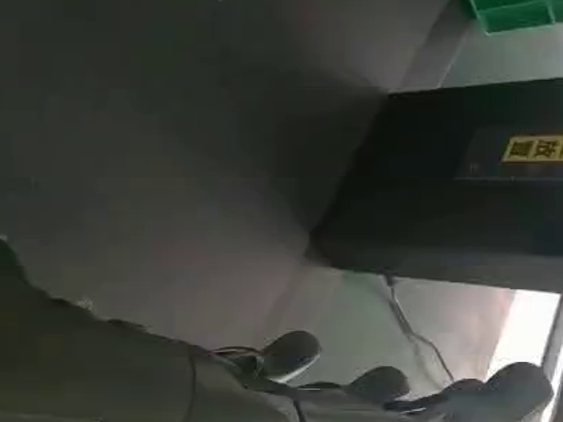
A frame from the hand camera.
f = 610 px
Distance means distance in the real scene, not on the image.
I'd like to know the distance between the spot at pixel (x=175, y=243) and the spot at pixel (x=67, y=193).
approximately 6 cm

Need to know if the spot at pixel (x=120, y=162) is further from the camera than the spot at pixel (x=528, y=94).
no

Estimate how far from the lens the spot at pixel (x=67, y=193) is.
approximately 27 cm

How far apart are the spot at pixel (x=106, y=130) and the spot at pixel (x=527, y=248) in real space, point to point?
approximately 21 cm

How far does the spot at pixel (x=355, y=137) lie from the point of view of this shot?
approximately 42 cm

